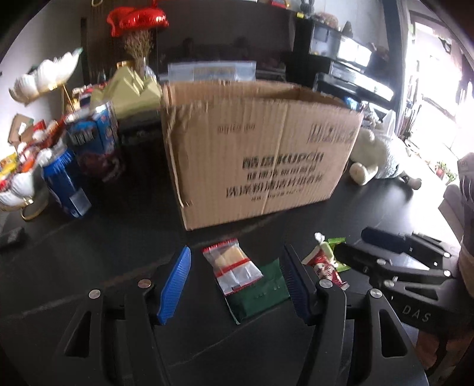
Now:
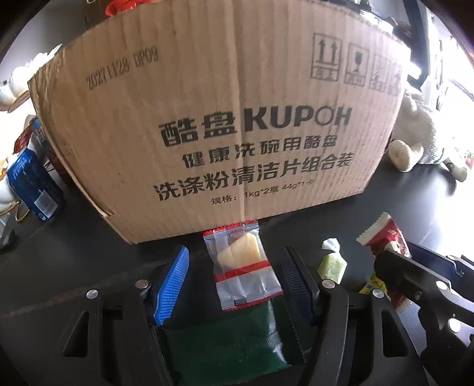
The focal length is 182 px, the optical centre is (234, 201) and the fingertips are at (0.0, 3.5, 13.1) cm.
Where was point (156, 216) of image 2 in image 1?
[217, 208]
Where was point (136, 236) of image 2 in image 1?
[195, 223]
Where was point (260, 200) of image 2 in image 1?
[274, 200]
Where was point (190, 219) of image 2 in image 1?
[235, 211]
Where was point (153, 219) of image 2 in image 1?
[214, 210]
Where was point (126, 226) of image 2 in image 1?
[194, 215]
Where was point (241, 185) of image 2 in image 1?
[268, 191]
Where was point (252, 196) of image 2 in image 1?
[271, 197]
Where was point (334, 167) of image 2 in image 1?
[313, 182]
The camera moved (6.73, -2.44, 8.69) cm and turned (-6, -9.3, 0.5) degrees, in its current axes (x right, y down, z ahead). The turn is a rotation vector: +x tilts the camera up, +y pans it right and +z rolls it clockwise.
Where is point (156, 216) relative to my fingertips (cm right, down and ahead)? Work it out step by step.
Match in image 1: (217, 208)
Lens distortion: small
Without the rotation = (217, 208) rotated by (6, 9.3, -0.5) degrees = (247, 189)
Disparity in x = 247 − 156 = 91 px
Pixels from centre = 247 − 234 = 13 px
Depth = (focal length × move right − pixels from centre × move ahead) / disparity = (182 × 6.73 − 13 × 8.69) / 91 = (1224.86 − 112.97) / 91 = 1111.89 / 91 = 12.2 cm
Right of the camera ≈ -5.7 cm
Down from the camera ≈ 1.0 cm
Offset = (right, down, depth) − fingertips = (-5.7, 1.0, 12.2) − (0.0, 3.5, 13.1) = (-5.7, -2.5, -0.9) cm
Between the fingers? no
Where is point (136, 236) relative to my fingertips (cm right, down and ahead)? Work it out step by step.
Match in image 1: (195, 223)
Lens distortion: too large to triangulate
Estimated depth ≈ 12.8 cm
Right of the camera ≈ -7.9 cm
Down from the camera ≈ 2.7 cm
Offset = (right, down, depth) − fingertips = (-7.9, 2.7, 12.8) − (0.0, 3.5, 13.1) = (-7.9, -0.8, -0.3) cm
Between the fingers? no
